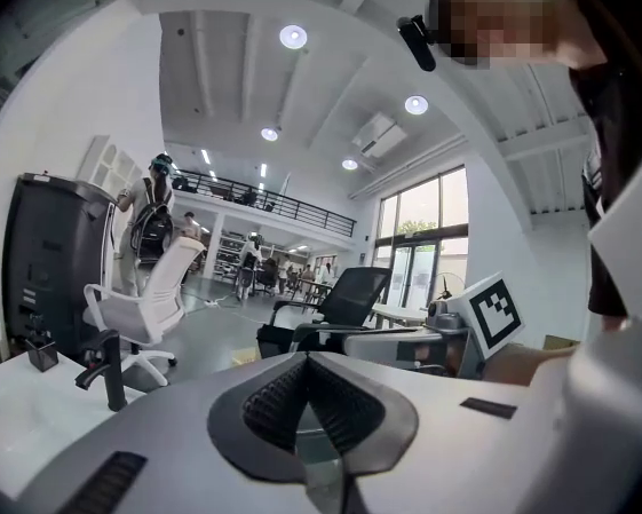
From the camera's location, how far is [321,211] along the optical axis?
263.67 inches

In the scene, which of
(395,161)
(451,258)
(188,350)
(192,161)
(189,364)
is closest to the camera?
(189,364)

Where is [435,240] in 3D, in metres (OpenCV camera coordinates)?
(2.947, -0.443, 4.077)

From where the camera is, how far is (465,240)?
10.969ft

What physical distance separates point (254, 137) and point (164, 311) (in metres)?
6.623

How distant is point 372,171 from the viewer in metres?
5.770

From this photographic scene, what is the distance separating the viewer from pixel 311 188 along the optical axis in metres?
6.736

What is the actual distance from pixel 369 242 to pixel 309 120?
4.467m

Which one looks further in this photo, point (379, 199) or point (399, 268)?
point (379, 199)

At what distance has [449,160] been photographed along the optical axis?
365.8cm

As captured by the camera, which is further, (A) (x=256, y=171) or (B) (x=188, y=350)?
(A) (x=256, y=171)

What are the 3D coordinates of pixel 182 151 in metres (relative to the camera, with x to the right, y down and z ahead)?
(-5.414, -4.366, 5.159)

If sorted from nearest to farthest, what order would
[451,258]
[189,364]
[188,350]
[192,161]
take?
[189,364] → [188,350] → [451,258] → [192,161]

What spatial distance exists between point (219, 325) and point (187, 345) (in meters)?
0.653

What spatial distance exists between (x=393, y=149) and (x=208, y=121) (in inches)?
243.46

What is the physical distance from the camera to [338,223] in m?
6.792

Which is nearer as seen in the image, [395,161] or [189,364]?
[189,364]

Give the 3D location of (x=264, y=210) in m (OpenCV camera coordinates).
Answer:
(-1.975, -1.697, 5.888)

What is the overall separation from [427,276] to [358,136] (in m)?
4.333

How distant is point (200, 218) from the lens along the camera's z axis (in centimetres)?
518.9

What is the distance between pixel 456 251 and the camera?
351.6 centimetres

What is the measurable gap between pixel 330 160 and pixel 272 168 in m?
2.259

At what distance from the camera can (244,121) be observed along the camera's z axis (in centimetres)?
471.9
